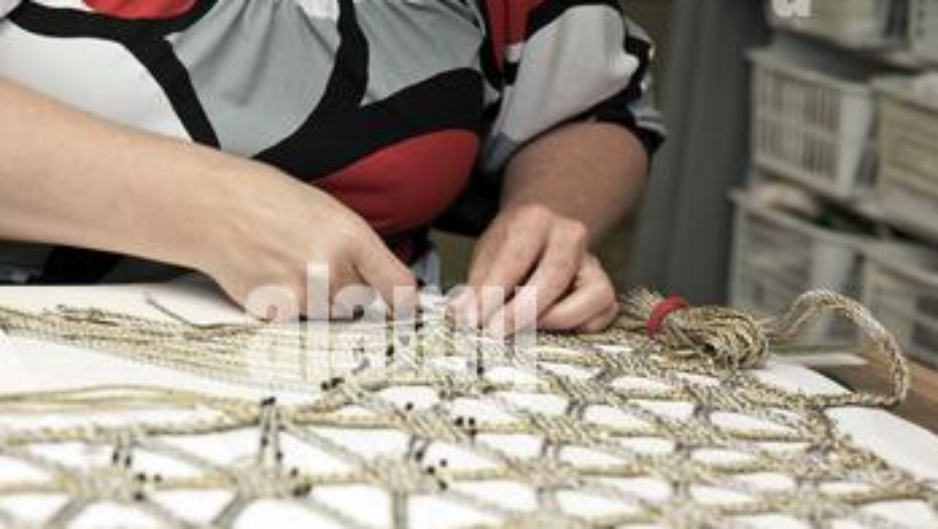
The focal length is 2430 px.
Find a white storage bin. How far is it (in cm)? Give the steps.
Pixel: (793, 265)
Edges: (734, 228), (858, 298)
Apparent size = √((858 − 734)² + (298 − 228)²) = 142 px
True size ≈ 17.0 cm
Depth = focal length × true size / apparent size = 2430 × 17.0 / 142 = 290.9 cm
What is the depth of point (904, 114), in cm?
254.1
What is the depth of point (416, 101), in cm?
158.2
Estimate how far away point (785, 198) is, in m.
2.89
